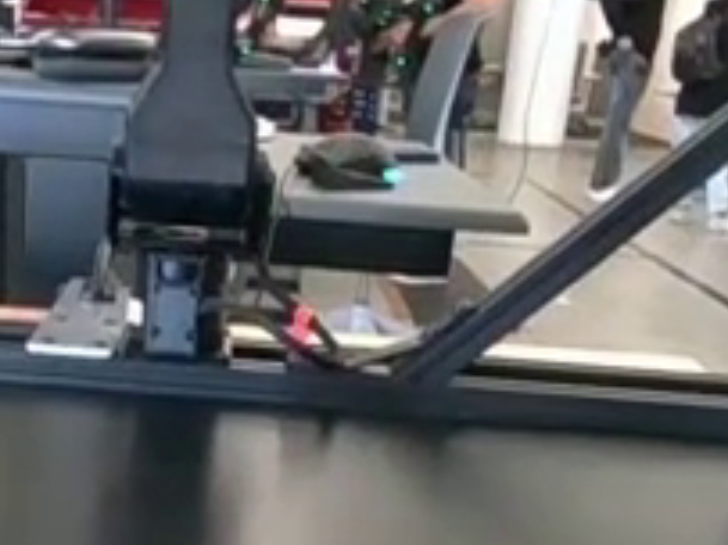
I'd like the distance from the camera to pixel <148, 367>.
25.3 inches from the camera.
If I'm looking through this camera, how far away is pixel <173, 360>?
Its depth is about 25.6 inches.
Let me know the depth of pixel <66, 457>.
The depth is 21.1 inches.
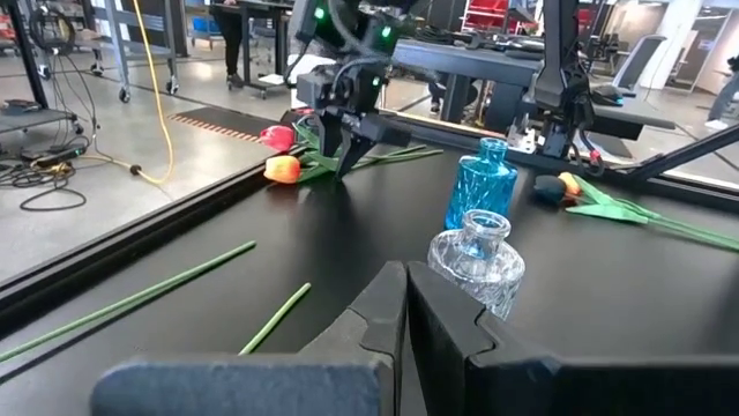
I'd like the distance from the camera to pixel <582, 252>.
17.1 inches from the camera.
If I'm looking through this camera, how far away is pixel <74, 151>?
Its depth is about 98.1 inches.
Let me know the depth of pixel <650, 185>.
The depth is 24.8 inches.
